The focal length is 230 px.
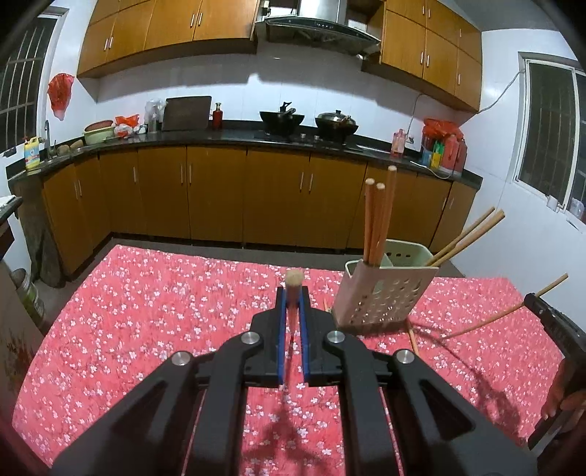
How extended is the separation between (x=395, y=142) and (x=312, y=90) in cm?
85.3

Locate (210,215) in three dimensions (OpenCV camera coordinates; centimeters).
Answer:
(-55.6, -16.3, 146.1)

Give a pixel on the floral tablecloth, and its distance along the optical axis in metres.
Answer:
(164, 311), 0.313 metres

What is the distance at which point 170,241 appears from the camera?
1.575 m

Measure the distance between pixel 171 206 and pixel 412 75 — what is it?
6.781 feet

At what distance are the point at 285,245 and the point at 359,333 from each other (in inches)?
52.26

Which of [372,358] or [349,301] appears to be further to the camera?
[349,301]

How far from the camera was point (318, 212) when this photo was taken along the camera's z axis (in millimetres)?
1523

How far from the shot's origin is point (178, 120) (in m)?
1.528

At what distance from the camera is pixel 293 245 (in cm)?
164.7

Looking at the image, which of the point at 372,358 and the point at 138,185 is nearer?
the point at 372,358

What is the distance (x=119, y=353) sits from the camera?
22.2 centimetres

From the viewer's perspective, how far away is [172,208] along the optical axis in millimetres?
1400

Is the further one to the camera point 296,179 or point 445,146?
point 445,146

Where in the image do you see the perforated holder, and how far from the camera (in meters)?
[378,296], 0.291 meters

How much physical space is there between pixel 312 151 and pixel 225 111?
914mm

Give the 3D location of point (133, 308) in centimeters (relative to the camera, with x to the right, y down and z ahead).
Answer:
(-26.8, 11.8, 29.8)

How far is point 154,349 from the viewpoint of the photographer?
0.250 metres

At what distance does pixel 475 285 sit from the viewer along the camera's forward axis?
49.2 cm

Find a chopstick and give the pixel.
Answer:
[294,281]
